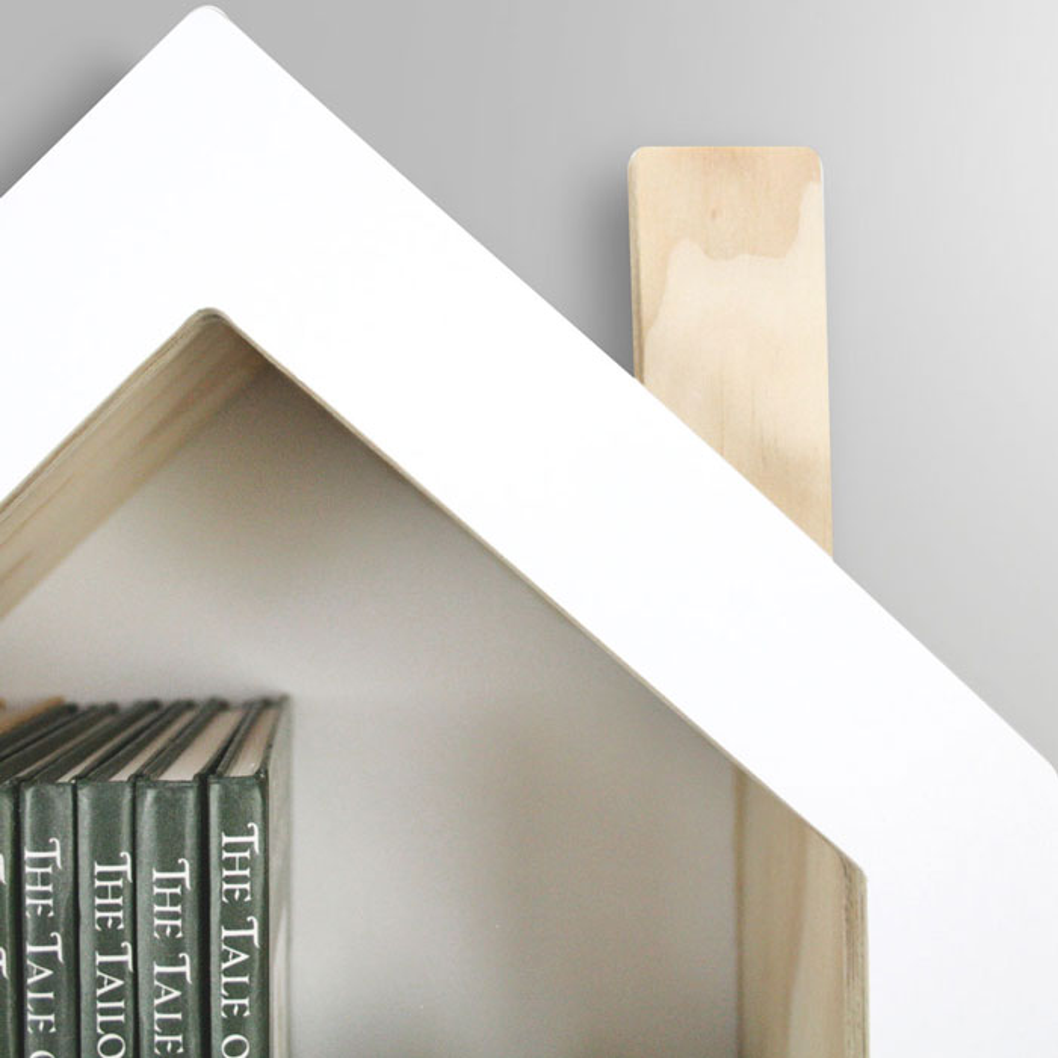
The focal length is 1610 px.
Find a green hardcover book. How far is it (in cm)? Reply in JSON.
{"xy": [250, 886], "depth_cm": 31.5}
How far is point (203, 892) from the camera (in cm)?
31.6
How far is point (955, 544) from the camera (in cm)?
39.6
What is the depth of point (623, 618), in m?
0.28
